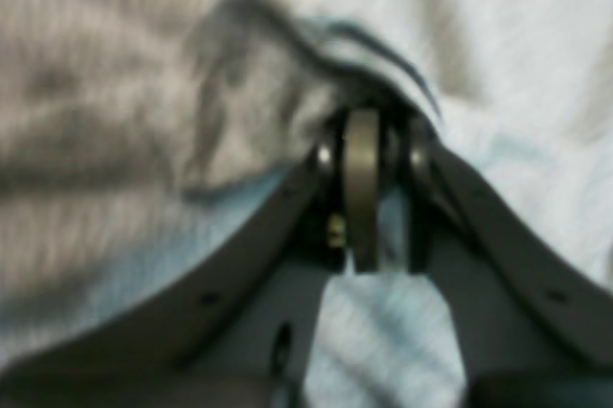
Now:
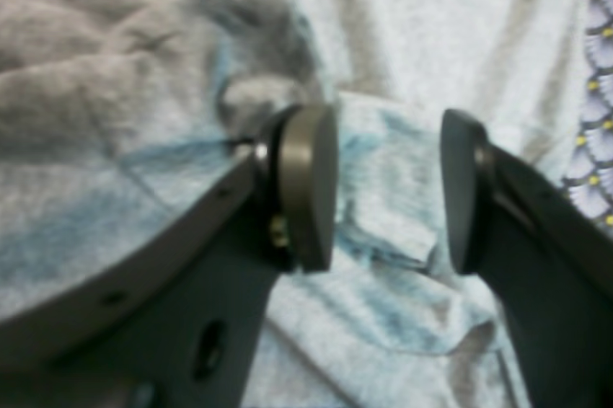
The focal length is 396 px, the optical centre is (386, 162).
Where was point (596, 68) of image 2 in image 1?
out of view
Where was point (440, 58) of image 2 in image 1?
[545, 53]
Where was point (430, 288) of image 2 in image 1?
hidden
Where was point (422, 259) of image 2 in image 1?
hidden
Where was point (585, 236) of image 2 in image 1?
on the gripper
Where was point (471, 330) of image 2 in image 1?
hidden
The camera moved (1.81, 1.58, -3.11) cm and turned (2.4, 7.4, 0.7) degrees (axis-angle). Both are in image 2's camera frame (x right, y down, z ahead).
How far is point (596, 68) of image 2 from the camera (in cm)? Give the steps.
In image 1: out of view, so can't triangulate
Depth ≈ 26.9 cm
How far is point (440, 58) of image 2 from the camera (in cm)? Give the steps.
In image 1: (545, 53)
Lens distortion: small
Without the rotation = (545, 53) rotated by (-2.4, -7.4, -0.7) degrees = (486, 73)
Shift in x = 486 − 440 = 46 px
Pixels from centre = 486 − 386 = 100 px
Depth = (focal length × move right − pixels from centre × move ahead) / shift = (396 × 1.81 − 100 × (-3.11)) / 46 = (716.76 − (-311)) / 46 = 1027.76 / 46 = 22.3 cm
